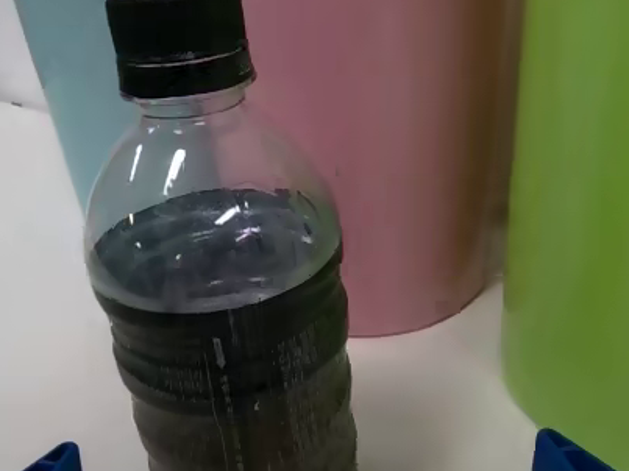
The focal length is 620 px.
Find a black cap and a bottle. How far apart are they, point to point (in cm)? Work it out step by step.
Black cap: at (177, 38), depth ≈ 12.8 cm
Bottle: at (217, 278), depth ≈ 14.1 cm
Gap across the image ≈ 5.1 cm
Depth gap = 14.1 - 12.8 = 1.3 cm
Total distance = √(gap across the image² + depth gap²) = √(5.1² + 1.3²) = 5.3 cm
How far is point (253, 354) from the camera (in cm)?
14.9
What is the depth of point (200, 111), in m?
0.138
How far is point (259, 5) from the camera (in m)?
0.237
